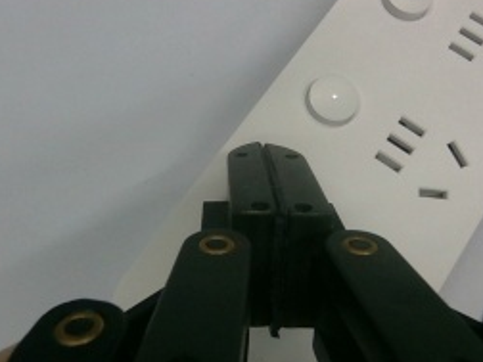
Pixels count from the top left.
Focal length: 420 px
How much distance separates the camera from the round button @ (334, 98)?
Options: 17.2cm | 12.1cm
12.1cm
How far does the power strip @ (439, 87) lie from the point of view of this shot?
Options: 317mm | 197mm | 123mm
123mm
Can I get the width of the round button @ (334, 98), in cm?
1.6cm
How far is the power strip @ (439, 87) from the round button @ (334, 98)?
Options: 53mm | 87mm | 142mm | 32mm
32mm
